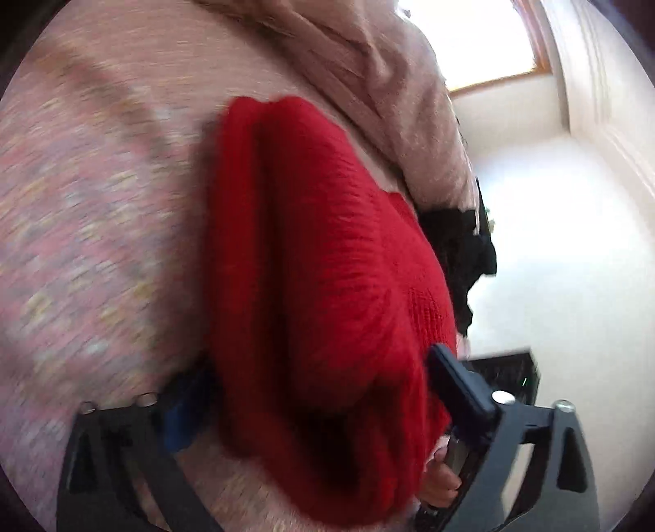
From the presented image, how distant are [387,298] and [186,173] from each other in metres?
0.110

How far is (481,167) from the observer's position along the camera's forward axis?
216.5cm

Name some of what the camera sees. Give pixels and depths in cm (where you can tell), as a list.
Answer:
- pink flowered bedsheet (90, 213)
- black garment (463, 254): 55.9 cm
- folded red knitted sweater (324, 262): 7.7 cm
- rumpled pink quilt (381, 78): 21.9 cm

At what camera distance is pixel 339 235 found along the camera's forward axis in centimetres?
8.0

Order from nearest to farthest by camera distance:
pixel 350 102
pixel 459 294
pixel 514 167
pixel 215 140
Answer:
pixel 215 140 → pixel 350 102 → pixel 459 294 → pixel 514 167

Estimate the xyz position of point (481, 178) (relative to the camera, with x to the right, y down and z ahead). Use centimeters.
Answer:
(158.5, -100.1, 211.6)

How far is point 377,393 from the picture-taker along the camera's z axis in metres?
0.073

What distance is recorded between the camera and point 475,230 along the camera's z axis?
0.593 m

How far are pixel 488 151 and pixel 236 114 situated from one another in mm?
3085

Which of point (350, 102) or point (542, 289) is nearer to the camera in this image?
point (350, 102)

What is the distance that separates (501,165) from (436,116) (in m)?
2.586

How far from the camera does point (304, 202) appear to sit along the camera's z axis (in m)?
0.084

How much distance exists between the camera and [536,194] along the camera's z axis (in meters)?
1.663

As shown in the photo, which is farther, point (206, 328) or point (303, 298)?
point (206, 328)

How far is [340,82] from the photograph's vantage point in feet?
0.770

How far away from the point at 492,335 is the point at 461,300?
4.558 ft

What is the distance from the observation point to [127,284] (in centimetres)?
7.3

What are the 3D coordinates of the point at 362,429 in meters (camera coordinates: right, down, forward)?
(0.011, 0.052, 0.073)
